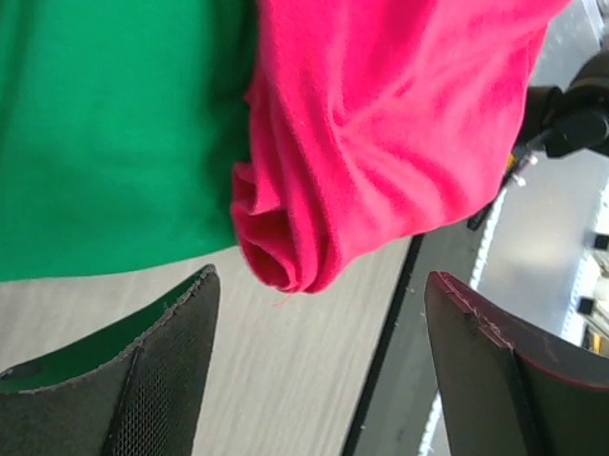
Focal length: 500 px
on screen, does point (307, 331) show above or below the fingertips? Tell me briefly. In the image, point (307, 331) is below the fingertips.
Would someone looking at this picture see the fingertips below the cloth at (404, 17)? Yes.
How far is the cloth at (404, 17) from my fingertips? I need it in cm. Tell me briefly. About 8.9 centimetres from the cloth at (404, 17).
